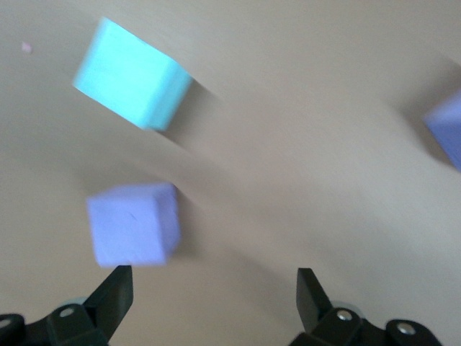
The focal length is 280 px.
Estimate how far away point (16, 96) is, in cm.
27.9
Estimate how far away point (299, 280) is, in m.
0.144
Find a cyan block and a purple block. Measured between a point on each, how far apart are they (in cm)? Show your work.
Cyan block: at (124, 73), depth ≈ 21.1 cm
Purple block: at (133, 218), depth ≈ 23.1 cm
Gap in the image plane ≈ 11.2 cm
Depth gap = 23.1 - 21.1 = 2.0 cm
Distance = √(gap in the image plane² + depth gap²) = √(11.2² + 2.0²) = 11.4 cm
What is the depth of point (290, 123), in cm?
26.6
